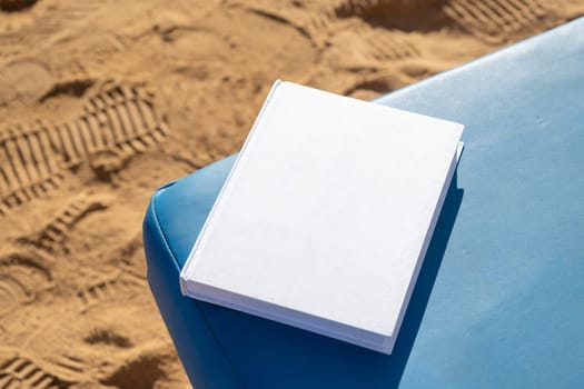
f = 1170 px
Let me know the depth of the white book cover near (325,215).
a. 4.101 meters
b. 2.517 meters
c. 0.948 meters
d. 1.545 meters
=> c
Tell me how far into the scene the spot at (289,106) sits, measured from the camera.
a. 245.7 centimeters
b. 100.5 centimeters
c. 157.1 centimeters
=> b
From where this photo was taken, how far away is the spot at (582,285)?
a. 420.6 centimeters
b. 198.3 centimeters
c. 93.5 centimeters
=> c
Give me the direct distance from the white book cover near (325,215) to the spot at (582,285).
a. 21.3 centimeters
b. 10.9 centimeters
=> a
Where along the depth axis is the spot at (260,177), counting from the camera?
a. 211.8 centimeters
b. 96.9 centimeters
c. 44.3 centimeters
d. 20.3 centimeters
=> b
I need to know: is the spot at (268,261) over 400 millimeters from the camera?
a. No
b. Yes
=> b
